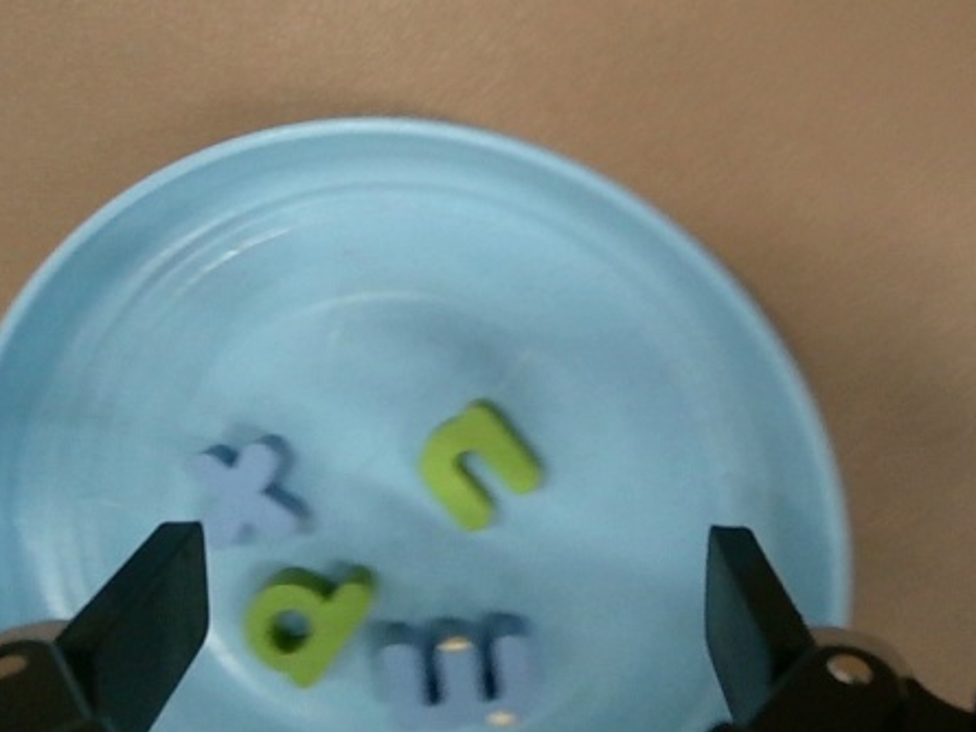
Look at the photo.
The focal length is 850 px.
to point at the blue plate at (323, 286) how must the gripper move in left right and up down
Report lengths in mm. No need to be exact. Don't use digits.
Left thirty-four millimetres and up fifty-one millimetres
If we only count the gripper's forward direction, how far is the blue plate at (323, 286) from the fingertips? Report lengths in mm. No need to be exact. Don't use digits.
Forty-two millimetres
